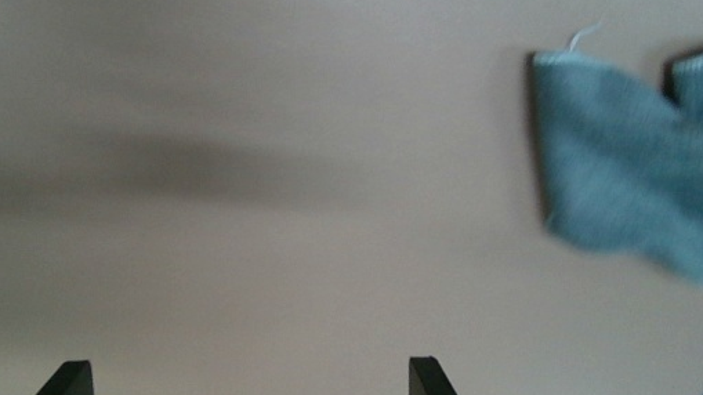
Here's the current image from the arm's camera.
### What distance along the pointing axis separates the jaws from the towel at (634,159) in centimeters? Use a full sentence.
Looking down the gripper's axis, the fingertips are behind the towel at (634,159) by 19.2 cm.

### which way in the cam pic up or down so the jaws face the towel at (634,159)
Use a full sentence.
For the jaws to point directly at the towel at (634,159), the camera frame direction is up.

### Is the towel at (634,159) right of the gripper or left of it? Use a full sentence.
To reach the towel at (634,159), the hand has to go right.

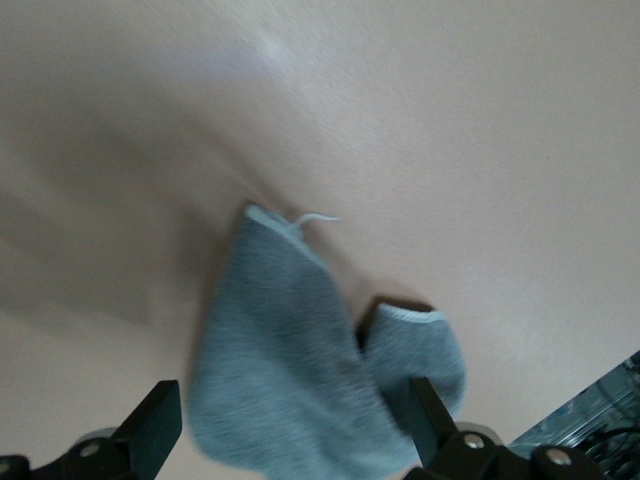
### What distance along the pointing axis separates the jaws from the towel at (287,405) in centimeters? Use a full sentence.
Looking down the gripper's axis, the fingertips are behind the towel at (287,405) by 6.1 cm.

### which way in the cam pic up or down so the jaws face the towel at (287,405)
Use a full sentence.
For the jaws to point directly at the towel at (287,405), the camera frame direction is down.

